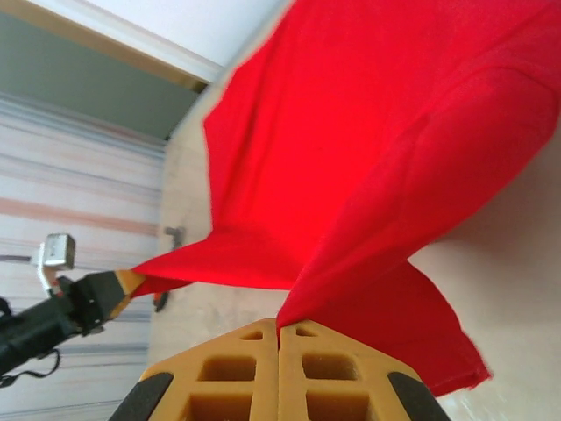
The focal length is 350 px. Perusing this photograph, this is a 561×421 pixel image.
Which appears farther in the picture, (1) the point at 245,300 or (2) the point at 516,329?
(1) the point at 245,300

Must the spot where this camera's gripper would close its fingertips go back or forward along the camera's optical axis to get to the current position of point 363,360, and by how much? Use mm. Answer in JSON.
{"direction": "back", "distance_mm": 26}

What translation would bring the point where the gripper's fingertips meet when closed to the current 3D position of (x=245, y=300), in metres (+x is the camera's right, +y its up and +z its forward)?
(-0.047, -0.097, 0.399)

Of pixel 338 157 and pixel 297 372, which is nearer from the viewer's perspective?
pixel 297 372

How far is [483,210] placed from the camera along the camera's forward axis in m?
0.259

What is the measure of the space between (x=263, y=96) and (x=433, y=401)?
55.0 cm

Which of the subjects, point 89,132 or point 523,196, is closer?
point 523,196

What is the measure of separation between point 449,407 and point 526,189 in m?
0.166

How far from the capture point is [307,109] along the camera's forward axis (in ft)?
1.515

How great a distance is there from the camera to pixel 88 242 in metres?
0.826

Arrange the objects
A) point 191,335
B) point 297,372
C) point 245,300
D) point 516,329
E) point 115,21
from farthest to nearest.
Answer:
point 115,21 > point 191,335 > point 245,300 > point 516,329 > point 297,372

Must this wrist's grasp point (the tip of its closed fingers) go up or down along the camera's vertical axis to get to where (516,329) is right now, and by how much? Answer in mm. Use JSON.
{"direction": "down", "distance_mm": 46}

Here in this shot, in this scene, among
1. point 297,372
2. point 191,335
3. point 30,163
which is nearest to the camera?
point 297,372

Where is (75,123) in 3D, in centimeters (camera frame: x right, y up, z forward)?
(-51.5, 21.6, 87.1)

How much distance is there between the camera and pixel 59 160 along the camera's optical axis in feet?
2.756

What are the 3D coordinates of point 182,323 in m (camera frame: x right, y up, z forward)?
(-0.180, -0.216, 0.648)

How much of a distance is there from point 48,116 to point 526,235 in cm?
98.1

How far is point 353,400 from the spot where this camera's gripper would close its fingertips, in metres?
0.037

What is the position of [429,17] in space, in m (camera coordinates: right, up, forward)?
(0.145, 0.181, 0.326)

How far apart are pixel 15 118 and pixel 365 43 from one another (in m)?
0.831

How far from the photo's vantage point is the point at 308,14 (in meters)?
0.495

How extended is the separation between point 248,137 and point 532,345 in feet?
1.507

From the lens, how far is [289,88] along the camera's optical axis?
1.654 feet

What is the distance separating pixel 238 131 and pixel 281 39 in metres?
0.159

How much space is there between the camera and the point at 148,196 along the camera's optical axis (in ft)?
3.126

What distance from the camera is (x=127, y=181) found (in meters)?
0.930

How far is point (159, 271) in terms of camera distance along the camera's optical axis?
16.86 inches
